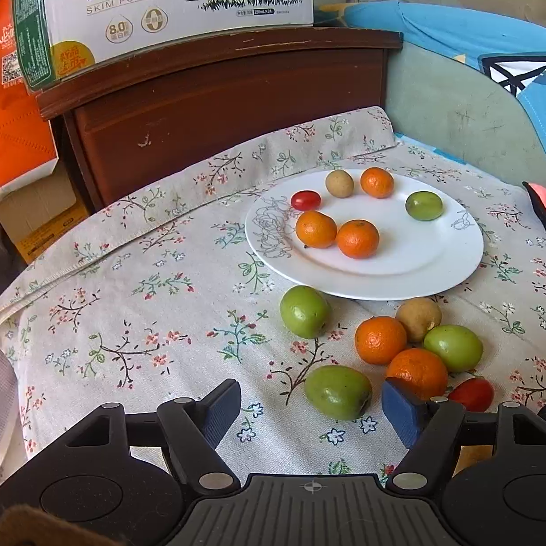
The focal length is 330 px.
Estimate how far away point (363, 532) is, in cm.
4.4
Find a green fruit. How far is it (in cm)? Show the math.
Position in the image: (339, 391)
Endpoints: (307, 376), (366, 405)
Size in pixels = √((366 - 307)² + (405 - 376)²) = 66 px
Real size ≈ 3.3 cm
Distance = focal length × real size / size in pixels = 330 × 3.3 / 66 = 16.5 cm
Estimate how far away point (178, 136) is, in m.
0.302
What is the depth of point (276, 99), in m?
0.345
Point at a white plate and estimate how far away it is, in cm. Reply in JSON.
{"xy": [420, 257], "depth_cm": 25.0}
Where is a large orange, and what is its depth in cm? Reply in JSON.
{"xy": [420, 369], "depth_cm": 15.9}
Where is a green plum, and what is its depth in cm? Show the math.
Position in the image: (304, 309)
Endpoints: (282, 299), (324, 323)
Size in pixels = √((324 - 282)² + (323 - 299)²) = 48 px
Real size ≈ 2.9 cm
Distance = focal length × real size / size in pixels = 330 × 2.9 / 48 = 19.9 cm
